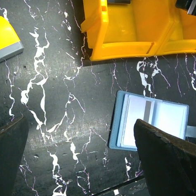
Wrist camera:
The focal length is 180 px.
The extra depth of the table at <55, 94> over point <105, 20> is 50mm.
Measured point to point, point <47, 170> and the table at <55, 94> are 119mm apart.
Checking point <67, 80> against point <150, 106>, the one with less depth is point <67, 80>.
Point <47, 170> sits 269mm from the camera.
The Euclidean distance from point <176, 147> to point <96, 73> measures 232mm.
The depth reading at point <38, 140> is 263mm.
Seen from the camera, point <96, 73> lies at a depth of 307mm.
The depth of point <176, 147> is 87mm.
